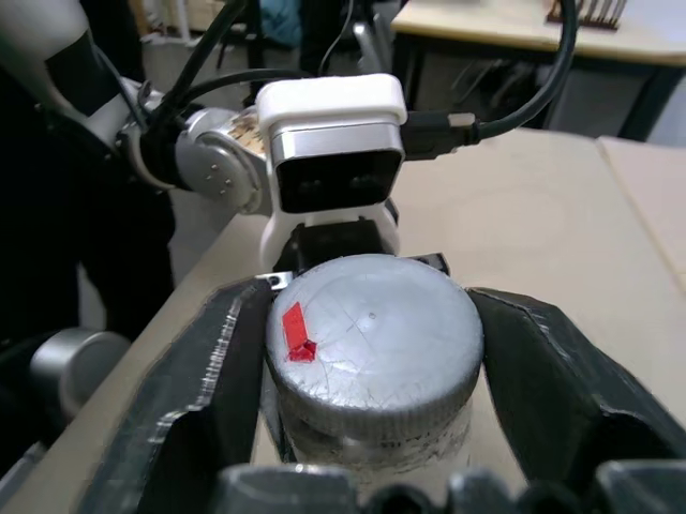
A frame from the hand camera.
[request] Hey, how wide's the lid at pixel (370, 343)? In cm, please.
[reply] 4.5 centimeters
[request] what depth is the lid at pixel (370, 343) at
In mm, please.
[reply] 86 millimeters
